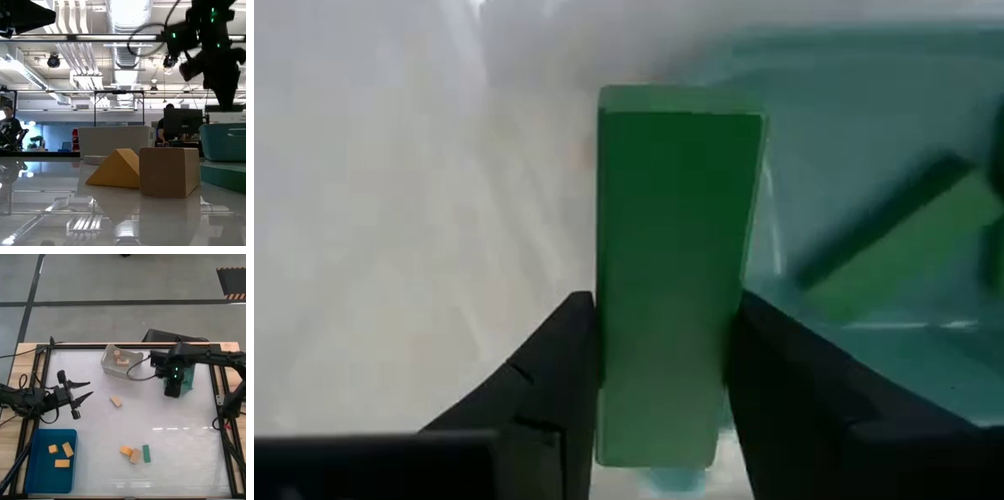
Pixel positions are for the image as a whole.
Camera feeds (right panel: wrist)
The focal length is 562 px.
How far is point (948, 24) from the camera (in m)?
0.199
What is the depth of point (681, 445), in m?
0.111
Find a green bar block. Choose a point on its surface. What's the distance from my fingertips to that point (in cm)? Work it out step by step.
Where the fingertips would meet: at (674, 325), depth ≈ 10.9 cm
Green bar block: at (673, 231), depth ≈ 9.0 cm
Ahead = object depth - fingertip depth = 9.0 - 10.9 = -1.9 cm
Right of the fingertips ≈ -0.2 cm
Down from the fingertips ≈ -1.8 cm
Straight-line distance = sqrt(ahead^2 + right^2 + down^2) = sqrt((-1.9)^2 + (-0.2)^2 + (-1.8)^2) = 2.6 cm
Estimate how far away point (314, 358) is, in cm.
25.4
